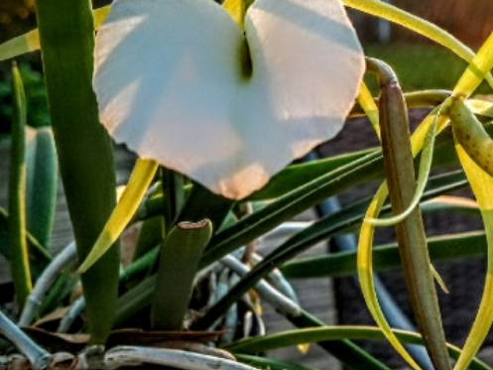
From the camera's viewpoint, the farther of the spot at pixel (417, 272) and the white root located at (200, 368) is the white root located at (200, 368).
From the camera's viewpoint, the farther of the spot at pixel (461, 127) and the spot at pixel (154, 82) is the spot at pixel (461, 127).
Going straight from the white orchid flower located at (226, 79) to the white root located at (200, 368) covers 0.105 meters.
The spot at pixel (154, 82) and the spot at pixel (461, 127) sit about 0.074 meters from each other.
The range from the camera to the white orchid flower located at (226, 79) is 0.226 meters.
